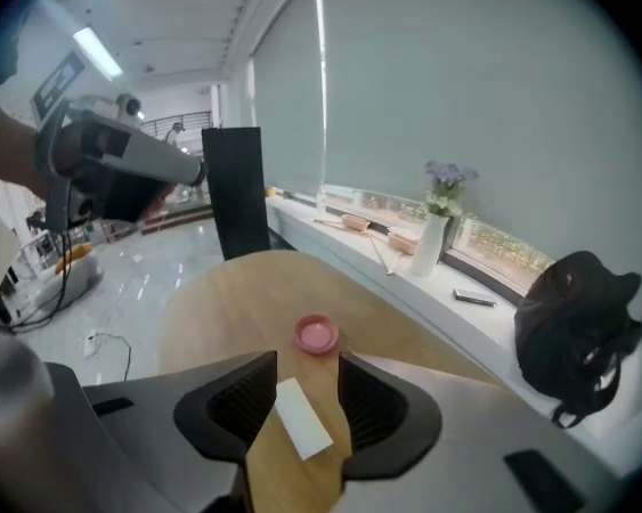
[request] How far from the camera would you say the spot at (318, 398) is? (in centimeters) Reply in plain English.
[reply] It's 20.9 cm away.
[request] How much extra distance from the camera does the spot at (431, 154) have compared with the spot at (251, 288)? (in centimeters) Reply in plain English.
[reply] The spot at (431, 154) is 16.1 cm farther back.
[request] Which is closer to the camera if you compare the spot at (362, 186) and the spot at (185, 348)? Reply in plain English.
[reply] The spot at (185, 348), it seems.
